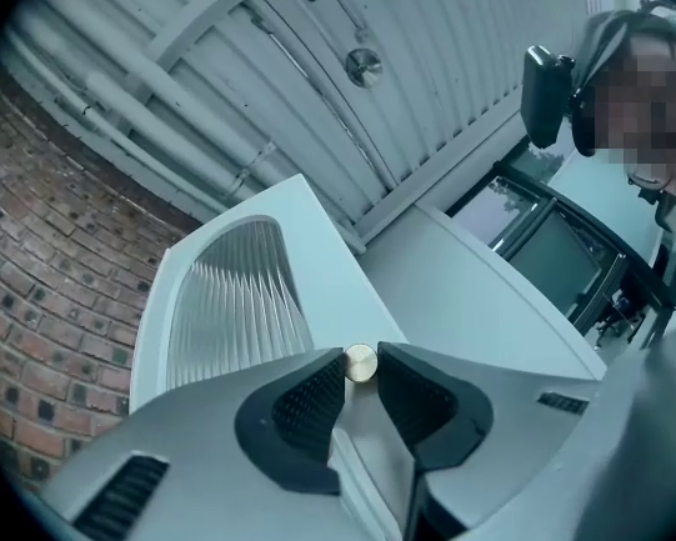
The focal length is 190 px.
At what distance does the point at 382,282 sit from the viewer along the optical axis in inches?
57.46

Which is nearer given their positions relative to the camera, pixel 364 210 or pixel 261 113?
pixel 261 113

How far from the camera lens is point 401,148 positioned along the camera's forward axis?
131.4 centimetres

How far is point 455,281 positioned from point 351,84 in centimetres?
148.7

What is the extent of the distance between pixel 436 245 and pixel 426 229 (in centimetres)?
17.8

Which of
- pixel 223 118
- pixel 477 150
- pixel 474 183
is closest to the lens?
pixel 223 118

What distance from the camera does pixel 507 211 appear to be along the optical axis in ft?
4.072

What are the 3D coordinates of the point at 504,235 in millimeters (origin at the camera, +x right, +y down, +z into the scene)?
(1382, -267, 1207)

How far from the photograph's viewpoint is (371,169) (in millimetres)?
1401

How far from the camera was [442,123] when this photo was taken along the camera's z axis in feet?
3.988

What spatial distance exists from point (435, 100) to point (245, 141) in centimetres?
149.1

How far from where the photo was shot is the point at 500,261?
96.2 cm

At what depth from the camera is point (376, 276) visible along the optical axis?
4.969 feet

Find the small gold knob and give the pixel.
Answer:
[360,364]

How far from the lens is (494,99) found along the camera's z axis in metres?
1.086

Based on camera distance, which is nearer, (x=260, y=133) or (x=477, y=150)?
(x=260, y=133)

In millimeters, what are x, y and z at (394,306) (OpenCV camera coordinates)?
(405, 271, 1334)

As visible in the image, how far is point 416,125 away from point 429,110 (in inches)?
6.93
